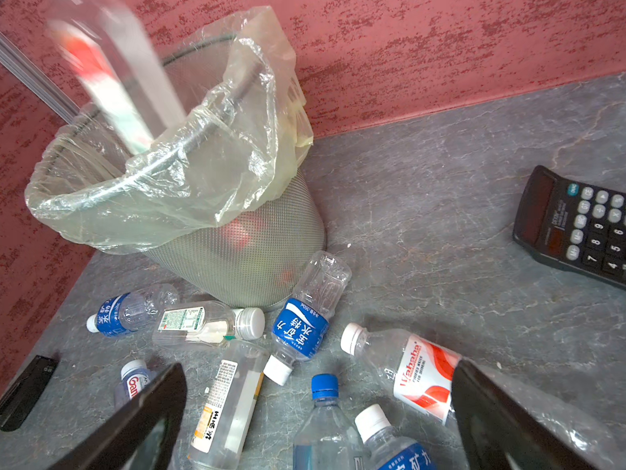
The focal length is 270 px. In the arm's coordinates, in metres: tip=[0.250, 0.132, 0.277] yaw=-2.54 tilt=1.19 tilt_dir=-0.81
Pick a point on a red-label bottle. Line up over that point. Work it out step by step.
Red-label bottle: at (415, 372)
Spot straight below the gripper: (401, 433)
Error right in the picture ≈ 0.025 m
Error up in the picture ≈ 0.042 m
Picture right, in the arm's axes = (cos(yaw), sin(yaw)) = (cos(-2.54), sin(-2.54)) = (-0.824, -0.566)
Picture up, in the arm's axes = (-sin(yaw), cos(yaw)) = (0.566, -0.824)
Move = error right · picture right + error up · picture up = 0.025 · (-0.824, -0.566) + 0.042 · (0.566, -0.824) = (0.003, -0.049) m
Goal = tip + move = (0.250, 0.132) + (0.003, -0.049) = (0.253, 0.083) m
Length of the move = √(0.003² + (-0.049)²) = 0.049 m
Lined up to begin with (within 0.02 m)? 0.049 ≥ 0.02, so no
